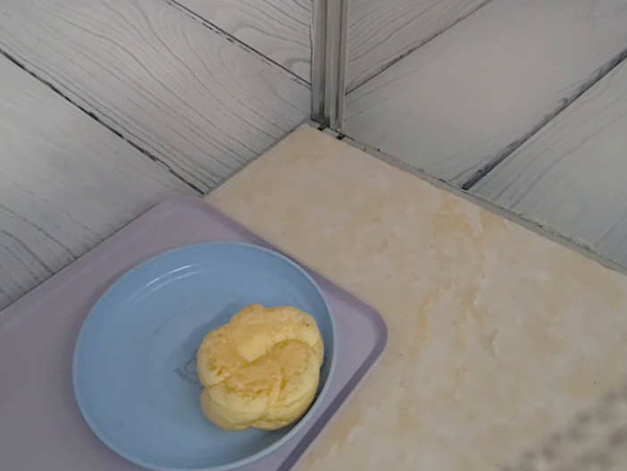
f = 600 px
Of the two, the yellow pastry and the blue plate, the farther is the blue plate.
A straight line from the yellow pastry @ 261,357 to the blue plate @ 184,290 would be 0.108 m long.
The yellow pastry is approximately 0.085 m in width.
